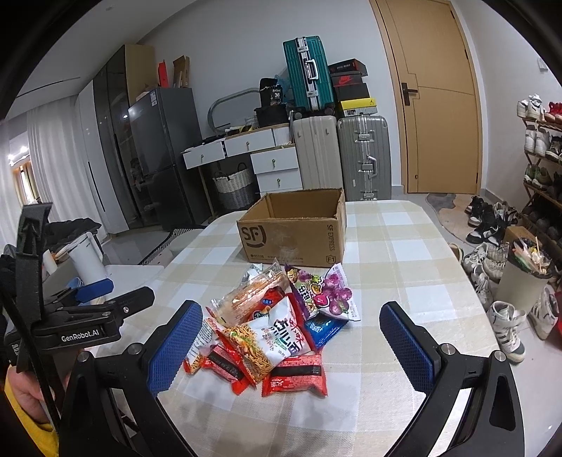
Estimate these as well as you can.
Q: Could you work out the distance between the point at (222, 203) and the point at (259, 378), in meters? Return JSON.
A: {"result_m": 2.12}
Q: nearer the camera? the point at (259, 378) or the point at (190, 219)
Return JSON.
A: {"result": "point at (259, 378)"}
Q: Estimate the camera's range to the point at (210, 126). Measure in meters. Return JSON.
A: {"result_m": 2.14}
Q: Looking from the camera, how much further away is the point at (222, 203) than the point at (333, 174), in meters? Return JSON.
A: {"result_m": 0.50}
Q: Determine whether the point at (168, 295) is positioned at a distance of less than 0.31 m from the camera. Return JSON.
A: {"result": false}
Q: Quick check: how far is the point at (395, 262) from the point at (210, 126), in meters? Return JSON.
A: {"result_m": 2.52}
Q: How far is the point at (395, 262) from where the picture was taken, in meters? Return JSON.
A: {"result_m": 0.42}
